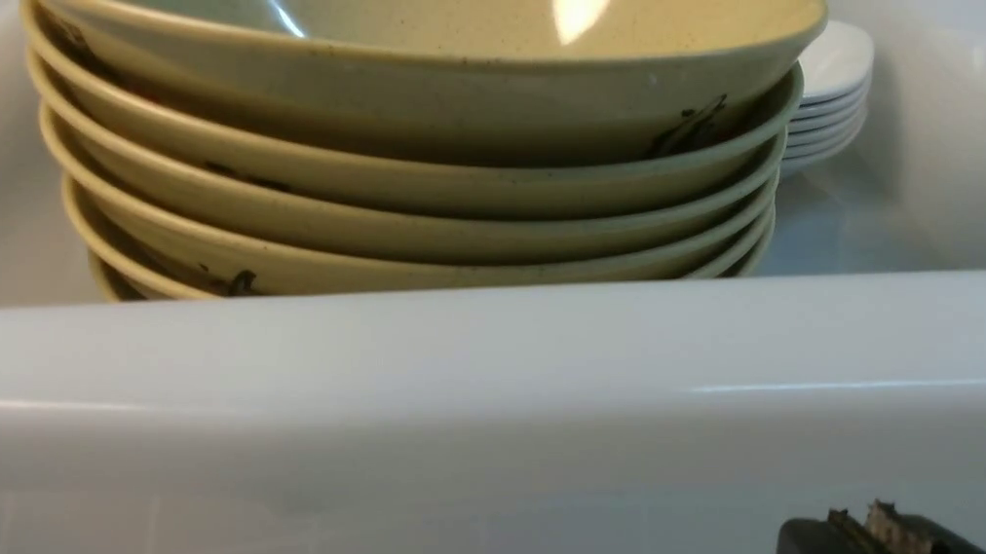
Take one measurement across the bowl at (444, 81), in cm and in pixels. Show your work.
Real span ≈ 13.9 cm
Edge pixels: (130, 82), (777, 82)
Apparent span = 777 - 130 = 647 px
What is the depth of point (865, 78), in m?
0.42
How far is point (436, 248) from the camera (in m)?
0.18
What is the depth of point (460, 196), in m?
0.18
